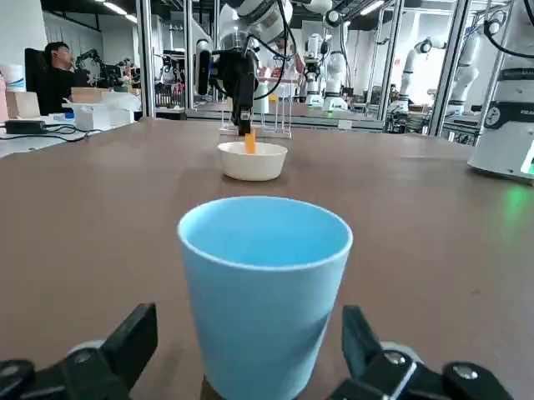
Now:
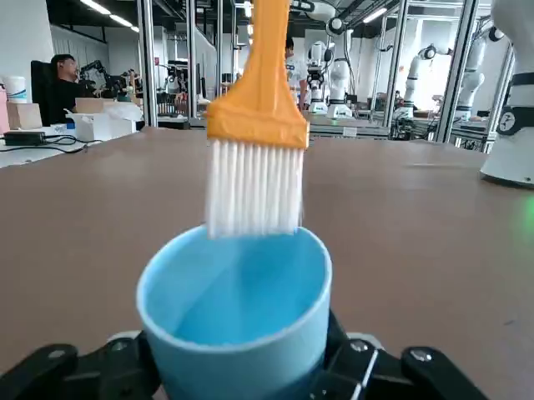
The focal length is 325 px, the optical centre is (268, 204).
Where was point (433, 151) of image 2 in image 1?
[425, 144]
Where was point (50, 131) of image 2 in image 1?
[49, 120]
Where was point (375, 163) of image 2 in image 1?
[369, 155]
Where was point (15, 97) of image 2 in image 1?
[13, 86]
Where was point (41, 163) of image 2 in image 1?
[43, 151]
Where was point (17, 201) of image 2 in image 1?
[27, 186]
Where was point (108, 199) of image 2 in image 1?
[114, 186]
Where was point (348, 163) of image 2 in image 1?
[342, 155]
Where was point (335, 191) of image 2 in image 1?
[329, 180]
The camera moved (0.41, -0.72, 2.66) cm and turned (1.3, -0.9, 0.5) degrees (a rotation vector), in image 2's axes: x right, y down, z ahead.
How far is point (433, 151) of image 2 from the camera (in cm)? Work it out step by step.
In image 1: (425, 144)
Lens distortion: small
With the camera's turn undone = (425, 144) rotated by (-1.3, 0.9, -0.5) degrees = (430, 150)
Disparity in x = 430 - 433 = -3 px, too small to triangulate
Depth by eye ≈ 105.5 cm
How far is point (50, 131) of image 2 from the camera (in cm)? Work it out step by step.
In image 1: (49, 120)
Lens distortion: small
With the camera's turn undone = (49, 120) rotated by (-1.3, 0.9, -0.5) degrees = (57, 131)
Disparity in x = 57 - 50 = 7 px, too small to triangulate
Depth by eye ≈ 106.6 cm
